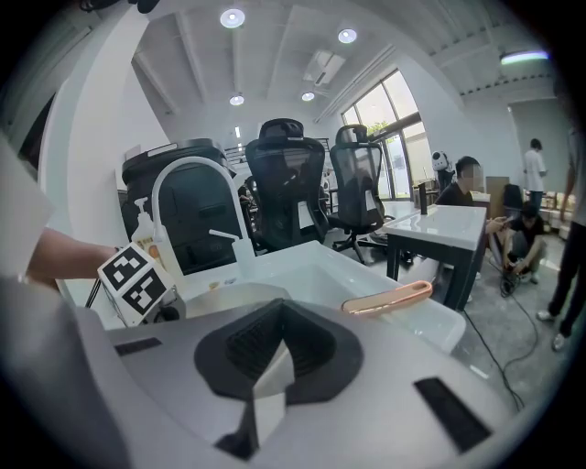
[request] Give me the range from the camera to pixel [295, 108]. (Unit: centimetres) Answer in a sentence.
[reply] Pixel [295, 108] appears at a camera distance of 424.2 cm.
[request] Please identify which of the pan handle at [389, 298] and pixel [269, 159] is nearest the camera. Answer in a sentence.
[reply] Out of the pan handle at [389, 298] and pixel [269, 159], closest to the camera is the pan handle at [389, 298].
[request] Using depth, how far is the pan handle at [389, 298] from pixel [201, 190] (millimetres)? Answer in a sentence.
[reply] The real-world distance between the pan handle at [389, 298] and pixel [201, 190] is approximately 686 mm.
